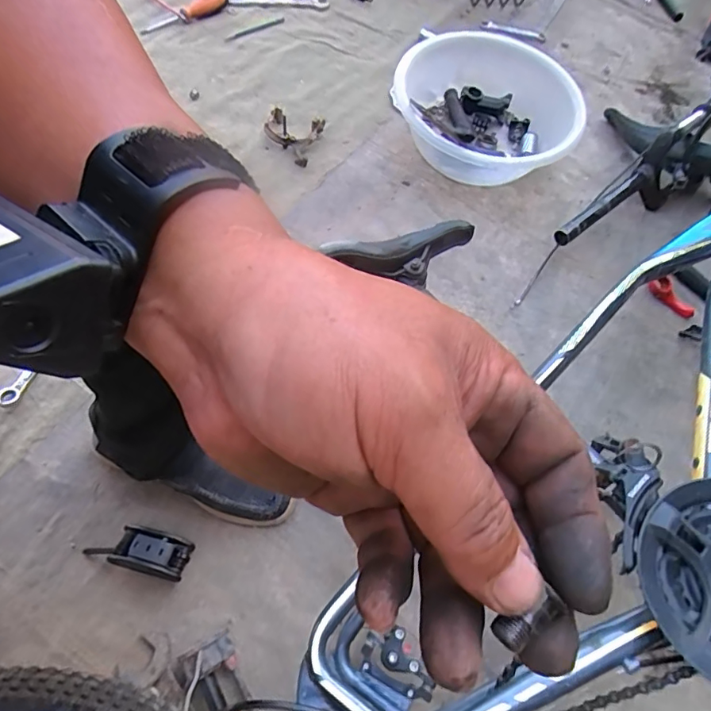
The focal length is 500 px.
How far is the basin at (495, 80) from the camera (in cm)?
94.0
